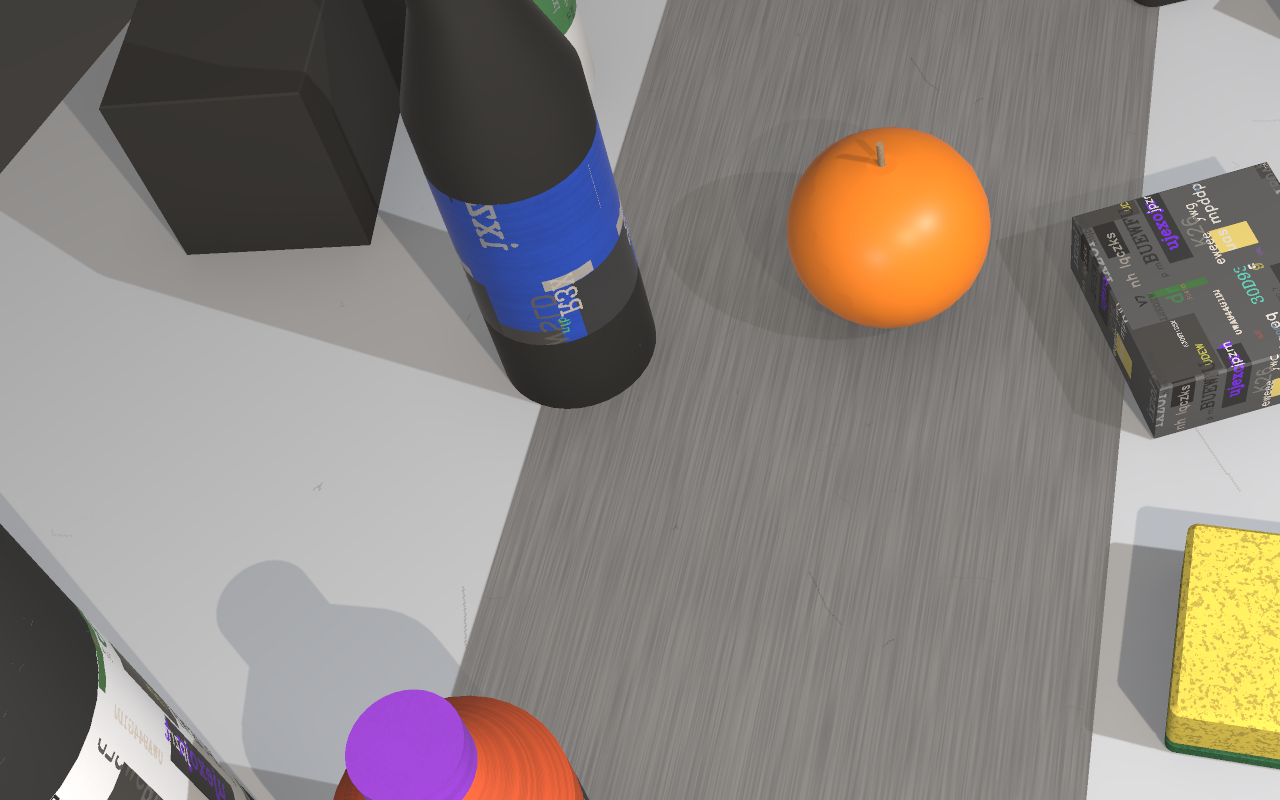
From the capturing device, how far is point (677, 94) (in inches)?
28.82

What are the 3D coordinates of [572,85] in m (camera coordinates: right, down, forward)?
(-0.021, -0.098, 0.542)

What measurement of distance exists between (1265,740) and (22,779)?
343mm

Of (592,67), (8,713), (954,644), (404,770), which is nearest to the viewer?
(8,713)

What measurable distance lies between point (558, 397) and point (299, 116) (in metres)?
0.145

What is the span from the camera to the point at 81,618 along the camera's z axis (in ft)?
1.437

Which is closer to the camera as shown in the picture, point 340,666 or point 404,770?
point 404,770

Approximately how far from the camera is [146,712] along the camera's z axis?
1.503 ft

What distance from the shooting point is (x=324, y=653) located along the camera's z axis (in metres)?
0.605

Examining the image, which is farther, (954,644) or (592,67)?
(592,67)

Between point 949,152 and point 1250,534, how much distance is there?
16.8 cm

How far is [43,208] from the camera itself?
762 millimetres

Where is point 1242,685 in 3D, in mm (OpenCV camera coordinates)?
(177, 84, 509)

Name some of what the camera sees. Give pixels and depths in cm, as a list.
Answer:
- box (1189, 295): 59.0 cm

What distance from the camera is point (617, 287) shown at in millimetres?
609

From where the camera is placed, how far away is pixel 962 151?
2.249ft

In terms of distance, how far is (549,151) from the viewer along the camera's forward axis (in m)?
0.544

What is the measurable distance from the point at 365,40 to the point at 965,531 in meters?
0.322
